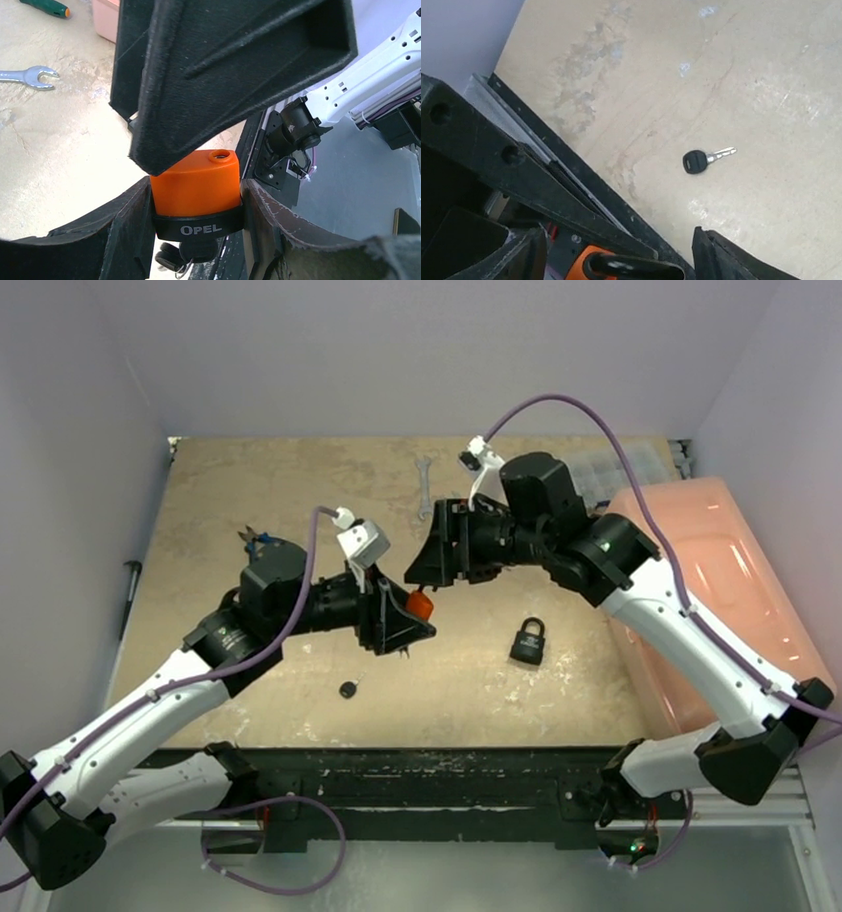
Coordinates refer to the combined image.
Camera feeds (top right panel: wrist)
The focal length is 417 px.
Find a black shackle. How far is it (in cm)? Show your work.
Location: (638, 271)
Edge pixels: (583, 264), (684, 276)
Apparent size = sqrt((684 - 583)^2 + (276 - 264)^2) = 102 px
True size ≈ 3.9 cm
Depth = focal length * true size / apparent size = 417 * 3.9 / 102 = 15.9 cm
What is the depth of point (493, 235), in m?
0.20
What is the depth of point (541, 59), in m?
0.65
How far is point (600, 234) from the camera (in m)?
0.18
